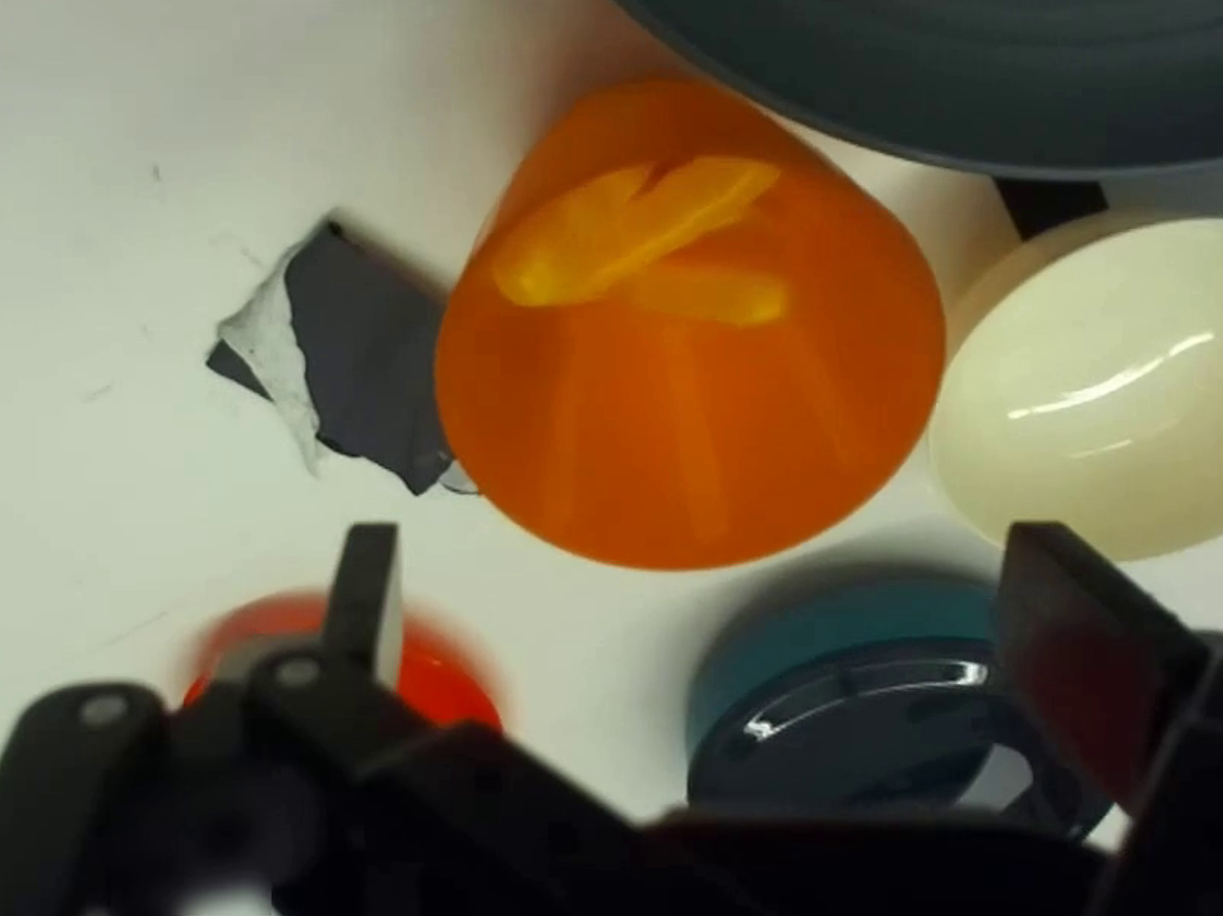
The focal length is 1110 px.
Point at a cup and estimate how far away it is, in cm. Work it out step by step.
Location: (688, 432)
Edges: (546, 541), (823, 159)
Size in pixels = sqrt((823 - 546)^2 + (541 - 159)^2) = 472 px
True size ≈ 7.2 cm
Distance from the camera = focal length * true size / size in pixels = 1110 * 7.2 / 472 = 16.9 cm
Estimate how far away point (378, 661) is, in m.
0.129
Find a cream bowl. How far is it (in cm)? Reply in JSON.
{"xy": [1158, 387], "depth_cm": 24.4}
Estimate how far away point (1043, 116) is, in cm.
20.0
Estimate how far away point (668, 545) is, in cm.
18.2
